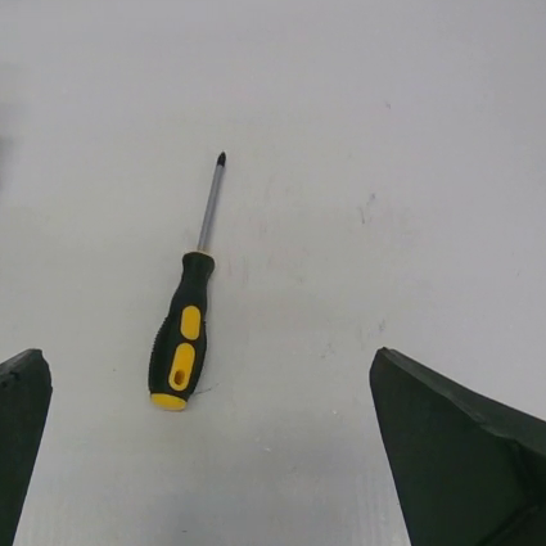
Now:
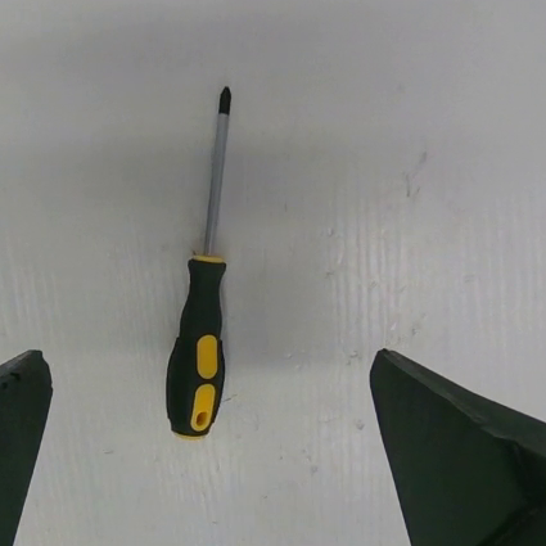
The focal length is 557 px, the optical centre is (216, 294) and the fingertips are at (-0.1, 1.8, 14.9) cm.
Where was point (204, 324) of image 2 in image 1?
[191, 299]
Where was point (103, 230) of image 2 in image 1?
[117, 245]
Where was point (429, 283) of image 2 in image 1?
[390, 287]
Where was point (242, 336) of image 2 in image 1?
[223, 327]
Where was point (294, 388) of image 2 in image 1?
[272, 376]
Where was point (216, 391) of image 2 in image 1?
[196, 354]
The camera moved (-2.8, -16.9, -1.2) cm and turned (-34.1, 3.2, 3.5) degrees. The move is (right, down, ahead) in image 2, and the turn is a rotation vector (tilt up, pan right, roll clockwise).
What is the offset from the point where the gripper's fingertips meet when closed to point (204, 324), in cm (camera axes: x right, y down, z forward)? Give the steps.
Match in image 1: (191, 299)
Lens distortion: small
Without the rotation = (191, 299) rotated by (34.1, -3.2, -3.5) degrees = (139, -73)
Disparity in y = -73 − 324 = -397 px
Pixels from centre = -73 − 294 = -367 px
Depth = (focal length × move down − pixels from centre × move ahead) / disparity = (557 × (-16.9) − (-367) × (-1.2)) / (-397) = (-9413.3 − 440.4) / (-397) = -9853.7 / (-397) = 24.8 cm
Right of the camera = (x − centre x) × depth / focal length = (204 − 216) × 24.8 / 557 = -0.5 cm
Down from the camera = (y − centre y) × depth / focal length = (324 − 294) × 24.8 / 557 = 1.3 cm
From the fingertips = (right, down, depth) − fingertips = (-0.5, 1.3, 24.8) − (-0.1, 1.8, 14.9) = (-0.4, -0.5, 9.9) cm
Would closing now pinch that exact spot? no
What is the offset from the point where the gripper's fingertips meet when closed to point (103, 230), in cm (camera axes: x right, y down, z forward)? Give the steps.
Match in image 1: (117, 245)
Lens distortion: small
Without the rotation = (117, 245) rotated by (34.1, -3.2, -3.5) degrees = (35, -152)
Disparity in y = -152 − 230 = -382 px
Pixels from centre = -152 − 294 = -446 px
Depth = (focal length × move down − pixels from centre × move ahead) / disparity = (557 × (-16.9) − (-446) × (-1.2)) / (-382) = (-9413.3 − 535.2) / (-382) = -9948.5 / (-382) = 26.0 cm
Right of the camera = (x − centre x) × depth / focal length = (103 − 216) × 26.0 / 557 = -5.3 cm
Down from the camera = (y − centre y) × depth / focal length = (230 − 294) × 26.0 / 557 = -3.0 cm
From the fingertips = (right, down, depth) − fingertips = (-5.3, -3.0, 26.0) − (-0.1, 1.8, 14.9) = (-5.2, -4.8, 11.1) cm
Would closing now pinch that exact spot? no
